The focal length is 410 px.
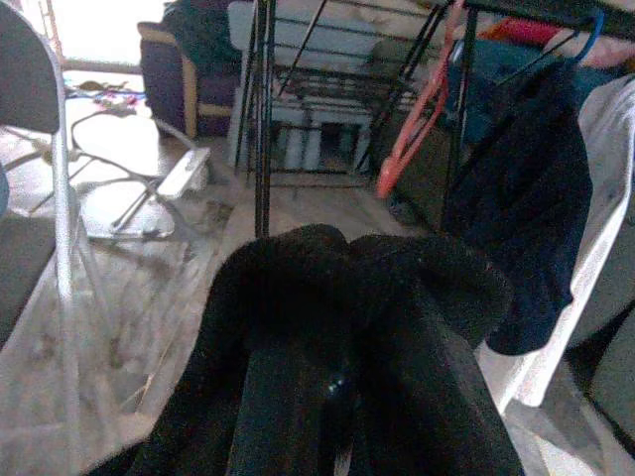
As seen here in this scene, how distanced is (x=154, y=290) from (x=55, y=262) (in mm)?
509

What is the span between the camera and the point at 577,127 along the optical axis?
1.668ft

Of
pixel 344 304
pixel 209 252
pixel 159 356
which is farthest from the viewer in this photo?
pixel 209 252

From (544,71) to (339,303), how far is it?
0.648 metres

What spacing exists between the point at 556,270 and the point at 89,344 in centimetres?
94.8

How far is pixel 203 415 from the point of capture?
71 mm

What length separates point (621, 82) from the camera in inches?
23.99

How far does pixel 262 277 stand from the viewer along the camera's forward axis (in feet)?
0.217

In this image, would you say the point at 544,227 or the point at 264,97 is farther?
the point at 264,97

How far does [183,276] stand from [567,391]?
1.092m

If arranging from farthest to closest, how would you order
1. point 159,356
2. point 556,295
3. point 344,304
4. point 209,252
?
point 209,252 > point 159,356 > point 556,295 > point 344,304

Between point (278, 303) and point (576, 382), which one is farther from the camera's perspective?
point (576, 382)

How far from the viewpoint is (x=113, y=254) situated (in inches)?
46.22

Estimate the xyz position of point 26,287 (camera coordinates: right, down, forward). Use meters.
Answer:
(-0.398, 0.066, 0.542)

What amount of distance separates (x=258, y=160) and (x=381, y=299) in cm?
95.3

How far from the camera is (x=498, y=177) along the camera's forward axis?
2.001 feet

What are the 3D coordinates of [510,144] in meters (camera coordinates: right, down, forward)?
(0.277, -0.137, 0.587)

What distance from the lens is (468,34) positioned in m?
1.093

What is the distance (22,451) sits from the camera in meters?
0.726

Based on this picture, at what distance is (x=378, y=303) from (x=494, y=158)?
0.625 metres

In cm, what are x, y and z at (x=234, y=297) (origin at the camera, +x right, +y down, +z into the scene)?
(-1.5, 1.0, 6.8)

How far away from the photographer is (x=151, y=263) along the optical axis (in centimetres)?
117.4
